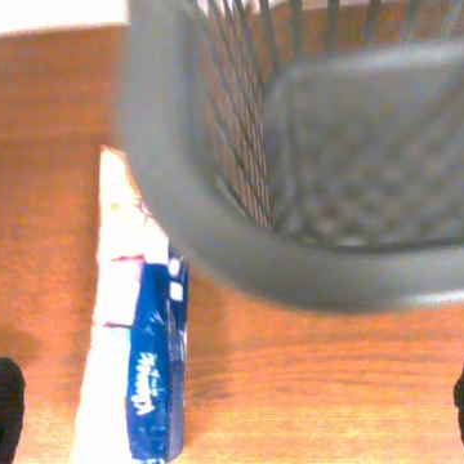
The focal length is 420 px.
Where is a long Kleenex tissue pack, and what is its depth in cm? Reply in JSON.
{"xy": [130, 410], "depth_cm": 31.6}
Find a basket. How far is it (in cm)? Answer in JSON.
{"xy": [400, 152], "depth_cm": 38.8}
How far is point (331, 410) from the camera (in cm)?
35.9
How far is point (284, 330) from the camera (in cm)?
38.2
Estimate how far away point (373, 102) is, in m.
0.40
